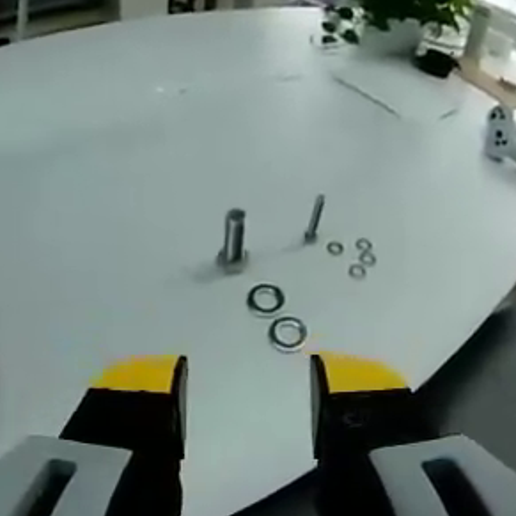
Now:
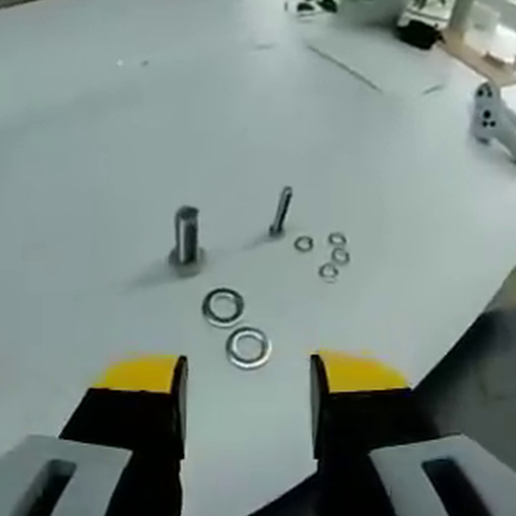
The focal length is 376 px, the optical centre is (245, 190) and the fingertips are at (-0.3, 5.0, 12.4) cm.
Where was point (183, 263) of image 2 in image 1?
[230, 261]
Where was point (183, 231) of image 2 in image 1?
[232, 231]
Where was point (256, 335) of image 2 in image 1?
[295, 324]
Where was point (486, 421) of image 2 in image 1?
[500, 408]
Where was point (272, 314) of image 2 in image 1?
[308, 306]
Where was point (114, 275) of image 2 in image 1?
[165, 272]
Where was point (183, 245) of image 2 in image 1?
[231, 244]
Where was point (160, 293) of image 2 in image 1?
[207, 289]
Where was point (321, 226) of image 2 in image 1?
[350, 232]
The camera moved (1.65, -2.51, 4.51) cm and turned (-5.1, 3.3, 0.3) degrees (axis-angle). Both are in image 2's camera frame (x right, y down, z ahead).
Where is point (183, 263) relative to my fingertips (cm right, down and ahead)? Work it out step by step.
Same point in image 1: (230, 261)
Lens distortion: small
With the camera's turn undone = (230, 261) rotated by (5.1, -3.3, -0.3) degrees = (209, 227)
Parallax in y = 227 - 263 = -36 px
Pixels from centre = 227 - 190 = 37 px
Depth = (focal length × move down - pixels from centre × move ahead) / parallax = (376 × (-2.51) - 37 × 4.51) / (-36) = (-943.76 - 166.87) / (-36) = -1110.63 / (-36) = 30.9 cm
Right of the camera ≈ -5.2 cm
Down from the camera ≈ 6.1 cm
Offset = (right, down, depth) - fingertips = (-5.2, 6.1, 30.9) - (-0.3, 5.0, 12.4) = (-4.9, 1.1, 18.5) cm
Between the fingers? no
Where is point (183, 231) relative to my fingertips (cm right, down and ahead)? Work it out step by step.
Same point in image 1: (232, 231)
Lens distortion: small
With the camera's turn undone = (232, 231) rotated by (5.1, -3.3, -0.3) degrees = (211, 198)
Parallax in y = 198 - 231 = -33 px
Pixels from centre = 198 - 190 = 8 px
Depth = (focal length × move down - pixels from centre × move ahead) / parallax = (376 × (-2.51) - 8 × 4.51) / (-33) = (-943.76 - 36.08) / (-33) = -979.84 / (-33) = 29.7 cm
Right of the camera = (x - centre x) × depth / focal length = (183 - 245) × 29.7 / 376 = -4.9 cm
Down from the camera = (y - centre y) × depth / focal length = (231 - 190) × 29.7 / 376 = 3.2 cm
Offset = (right, down, depth) - fingertips = (-4.9, 3.2, 29.7) - (-0.3, 5.0, 12.4) = (-4.6, -1.8, 17.3) cm
Between the fingers? no
